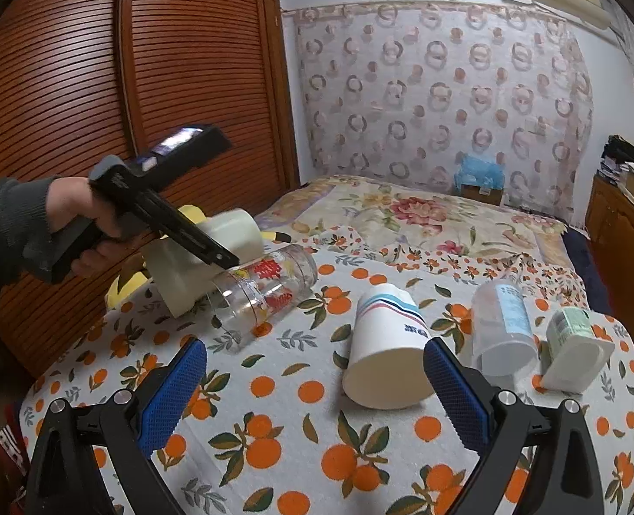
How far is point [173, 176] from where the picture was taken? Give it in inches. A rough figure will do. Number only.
7
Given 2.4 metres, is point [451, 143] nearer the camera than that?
yes
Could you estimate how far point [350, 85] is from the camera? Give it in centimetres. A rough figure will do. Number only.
177
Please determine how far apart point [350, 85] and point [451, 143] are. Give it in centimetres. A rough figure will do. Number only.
89
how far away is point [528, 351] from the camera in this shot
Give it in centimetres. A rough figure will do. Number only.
15
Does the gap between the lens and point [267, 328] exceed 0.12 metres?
yes
